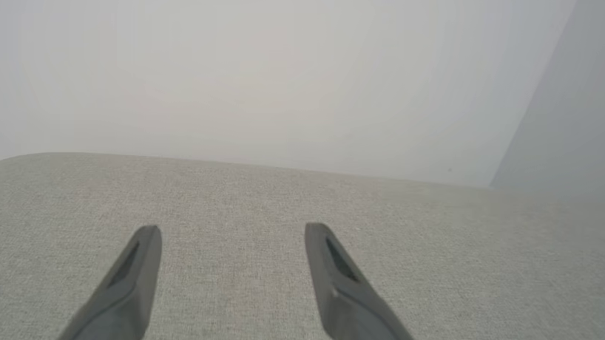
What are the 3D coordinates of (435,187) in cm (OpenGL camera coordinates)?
(18.0, -2.3, -53.3)

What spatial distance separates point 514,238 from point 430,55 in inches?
15.13

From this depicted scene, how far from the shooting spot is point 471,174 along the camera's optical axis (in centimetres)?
82.2

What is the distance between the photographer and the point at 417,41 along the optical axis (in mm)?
675

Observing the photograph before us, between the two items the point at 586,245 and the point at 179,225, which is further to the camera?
the point at 586,245

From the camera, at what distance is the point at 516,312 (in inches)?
12.52

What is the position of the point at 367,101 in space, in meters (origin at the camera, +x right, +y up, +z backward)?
(0.120, 0.129, -0.709)

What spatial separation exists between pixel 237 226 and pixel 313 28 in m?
0.419

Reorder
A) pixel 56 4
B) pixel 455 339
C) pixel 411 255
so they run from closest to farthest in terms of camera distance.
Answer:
pixel 455 339
pixel 411 255
pixel 56 4

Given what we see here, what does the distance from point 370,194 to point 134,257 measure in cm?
40.0

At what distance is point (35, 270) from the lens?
0.844ft

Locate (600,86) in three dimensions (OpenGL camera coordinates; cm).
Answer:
(56.9, 16.0, -77.9)

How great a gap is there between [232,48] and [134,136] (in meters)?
0.249

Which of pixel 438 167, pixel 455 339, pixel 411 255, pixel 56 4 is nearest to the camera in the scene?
pixel 455 339

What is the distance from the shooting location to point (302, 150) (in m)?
0.730

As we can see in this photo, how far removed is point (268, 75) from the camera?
65.3cm

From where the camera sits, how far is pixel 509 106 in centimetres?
76.4

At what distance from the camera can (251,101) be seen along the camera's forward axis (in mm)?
668

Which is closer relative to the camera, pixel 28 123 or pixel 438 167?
pixel 28 123

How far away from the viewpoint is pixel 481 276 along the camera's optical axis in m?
0.351

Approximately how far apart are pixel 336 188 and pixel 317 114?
0.892 ft

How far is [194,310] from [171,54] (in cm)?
49.2

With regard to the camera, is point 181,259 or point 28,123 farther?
point 28,123
